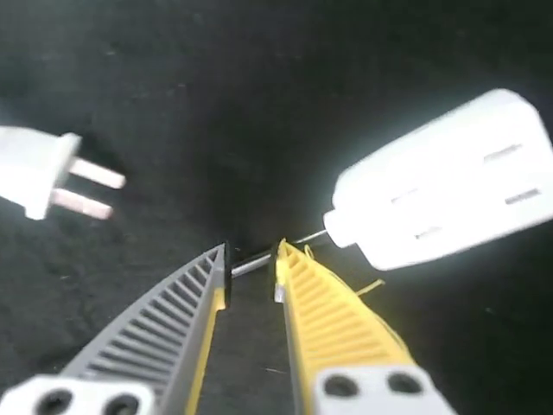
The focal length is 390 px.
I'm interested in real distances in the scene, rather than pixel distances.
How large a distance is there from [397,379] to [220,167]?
0.07m

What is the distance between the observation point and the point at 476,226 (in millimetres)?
99

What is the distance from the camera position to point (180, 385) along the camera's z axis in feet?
0.25

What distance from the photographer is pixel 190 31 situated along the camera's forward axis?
10.9 cm

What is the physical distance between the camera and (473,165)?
95 millimetres

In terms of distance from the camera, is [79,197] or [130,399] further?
[79,197]

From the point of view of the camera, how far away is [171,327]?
89 millimetres

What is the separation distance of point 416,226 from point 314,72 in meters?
0.05

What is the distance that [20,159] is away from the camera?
4.00 inches

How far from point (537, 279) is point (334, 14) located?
104mm

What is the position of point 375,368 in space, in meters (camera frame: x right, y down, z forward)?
(0.022, 0.033, 0.078)

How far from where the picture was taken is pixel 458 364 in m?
0.14

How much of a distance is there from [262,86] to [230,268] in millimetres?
55

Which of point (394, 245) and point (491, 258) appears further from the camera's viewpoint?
point (491, 258)

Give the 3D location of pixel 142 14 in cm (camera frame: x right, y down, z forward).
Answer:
(-3.4, -5.1, 10.8)

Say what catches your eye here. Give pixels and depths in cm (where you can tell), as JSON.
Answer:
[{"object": "thin wire", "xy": [302, 239]}, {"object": "white outlet block", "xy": [441, 203], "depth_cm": 9.9}, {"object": "bare plug", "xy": [34, 173], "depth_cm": 10.1}]

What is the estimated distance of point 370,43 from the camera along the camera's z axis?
108mm
